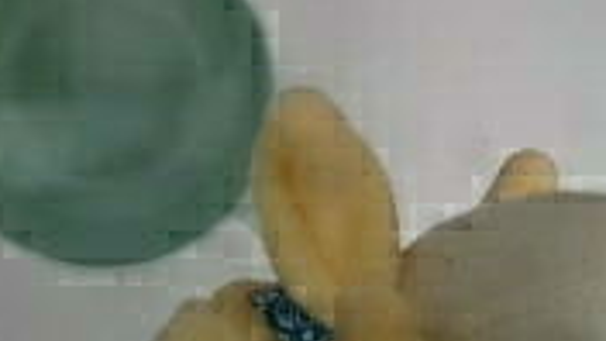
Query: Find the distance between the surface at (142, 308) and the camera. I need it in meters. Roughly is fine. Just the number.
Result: 0.44
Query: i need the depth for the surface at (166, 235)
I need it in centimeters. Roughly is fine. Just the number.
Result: 44
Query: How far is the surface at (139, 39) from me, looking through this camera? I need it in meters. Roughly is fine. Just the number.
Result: 0.44
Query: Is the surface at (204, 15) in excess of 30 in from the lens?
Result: no
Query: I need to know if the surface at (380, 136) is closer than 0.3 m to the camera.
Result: no
